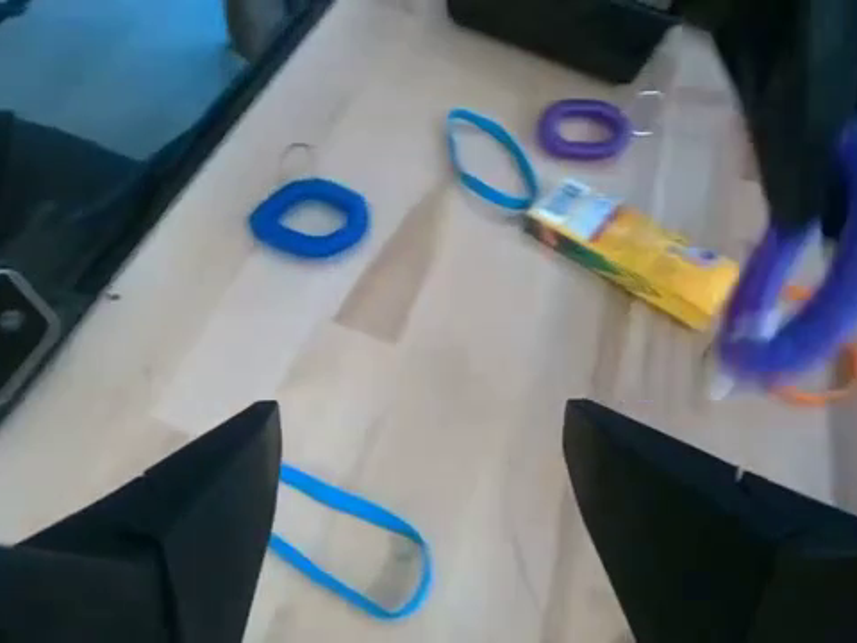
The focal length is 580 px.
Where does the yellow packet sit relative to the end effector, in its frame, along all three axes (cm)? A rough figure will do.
It's 9 cm right, 0 cm up and 18 cm forward.
